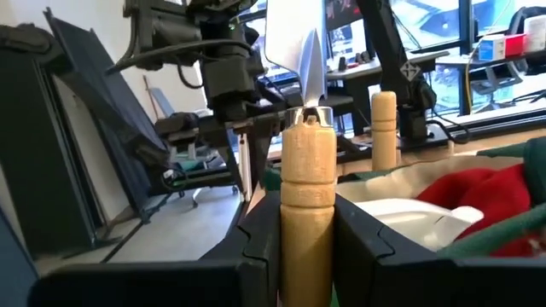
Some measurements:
Question: In the real world, how wide is the wooden handle, in centimeters?
Answer: 1.8 cm

Question: Please tell me the depth of the wooden-handled trowel as seen from the camera. I need it in centimeters.
Answer: 8.4 cm

Question: How big is the wooden handle along its longest side, in centimeters?
Answer: 5.7 cm

